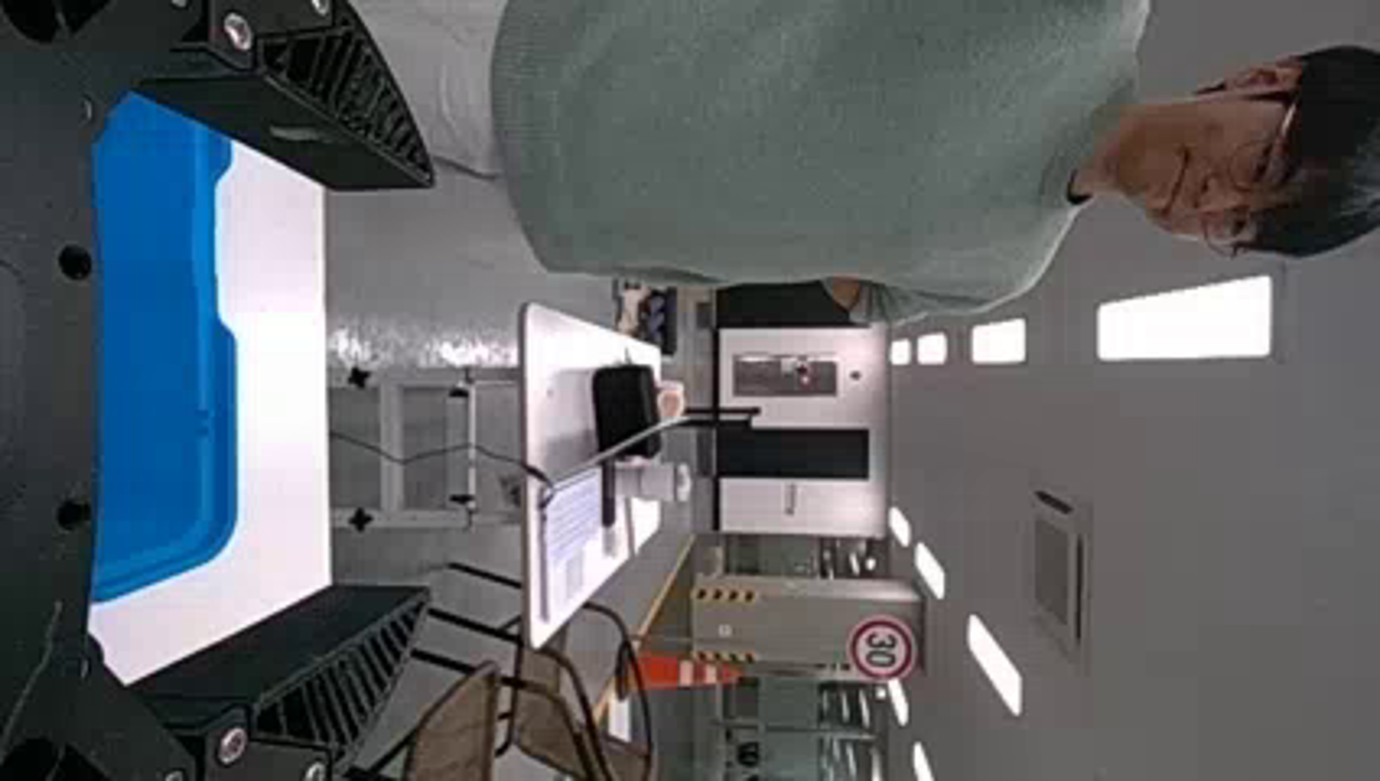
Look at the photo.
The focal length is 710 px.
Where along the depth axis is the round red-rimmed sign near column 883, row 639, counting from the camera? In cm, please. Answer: 477.9
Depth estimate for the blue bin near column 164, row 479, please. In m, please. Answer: 0.354
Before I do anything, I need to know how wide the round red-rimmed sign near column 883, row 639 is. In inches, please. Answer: 17.5
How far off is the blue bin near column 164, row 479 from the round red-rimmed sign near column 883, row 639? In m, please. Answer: 4.987
